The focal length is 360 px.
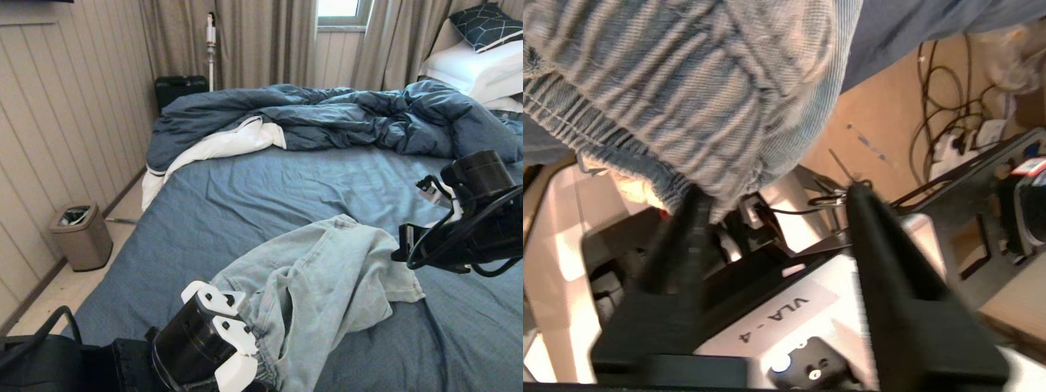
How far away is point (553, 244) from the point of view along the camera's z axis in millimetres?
475

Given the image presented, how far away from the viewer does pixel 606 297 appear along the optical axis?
535 mm

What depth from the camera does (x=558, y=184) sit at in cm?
46.7

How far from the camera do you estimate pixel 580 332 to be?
514 mm

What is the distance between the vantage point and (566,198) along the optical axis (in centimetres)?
47.3

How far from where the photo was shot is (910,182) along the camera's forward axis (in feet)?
3.77

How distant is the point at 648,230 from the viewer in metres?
0.54

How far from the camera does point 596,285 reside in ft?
1.70

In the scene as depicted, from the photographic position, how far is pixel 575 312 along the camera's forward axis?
19.89 inches
